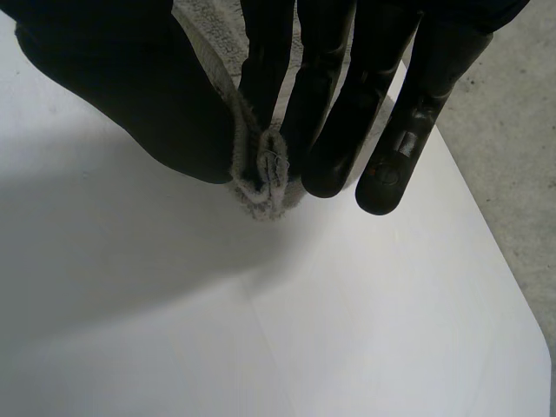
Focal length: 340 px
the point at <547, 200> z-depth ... 20.4 inches
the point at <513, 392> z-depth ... 13.8 inches
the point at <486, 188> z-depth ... 22.3 inches
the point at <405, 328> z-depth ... 9.7 inches
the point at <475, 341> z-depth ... 12.9 inches
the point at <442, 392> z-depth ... 9.8 inches
